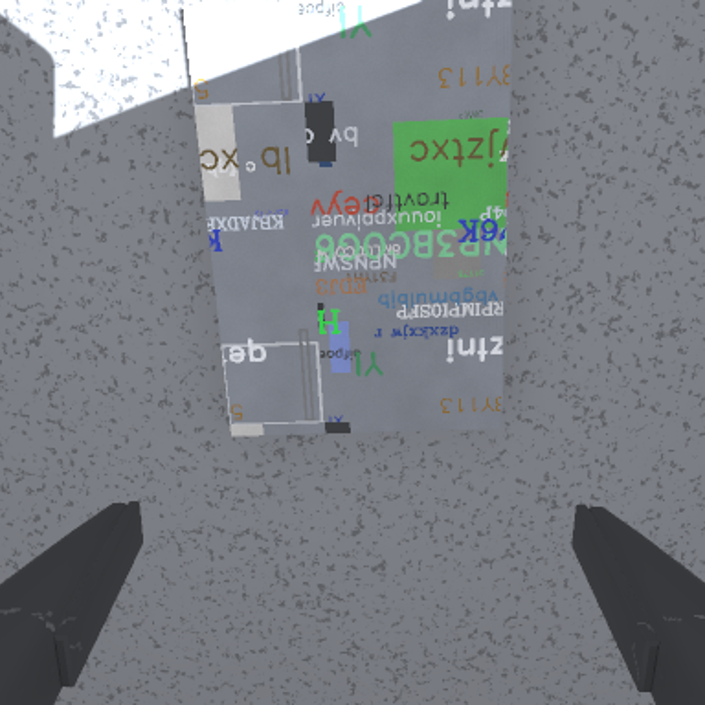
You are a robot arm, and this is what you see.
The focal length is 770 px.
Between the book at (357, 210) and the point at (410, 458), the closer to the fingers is the book at (357, 210).
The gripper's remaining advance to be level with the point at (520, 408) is 0.24 m.
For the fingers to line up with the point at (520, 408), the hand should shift 0.08 m right.
